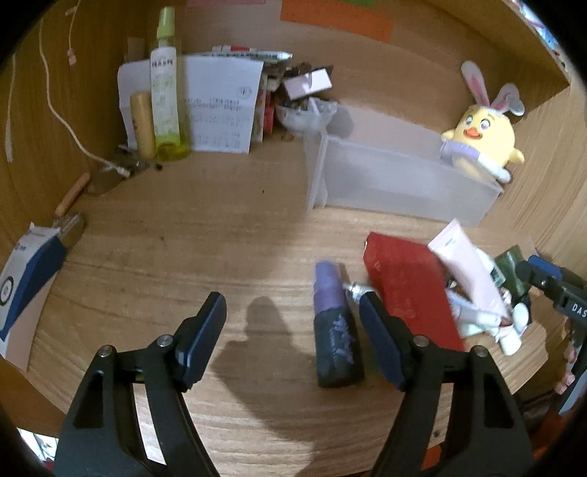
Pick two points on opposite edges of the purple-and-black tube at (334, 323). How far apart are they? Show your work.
Actual size ≈ 2.4 cm
Endpoints: (313, 325), (355, 322)
Apparent size = sqrt((355 - 313)^2 + (325 - 322)^2) = 42 px
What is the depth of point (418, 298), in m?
0.119
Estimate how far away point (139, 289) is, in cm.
13.9
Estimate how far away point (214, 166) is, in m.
0.267
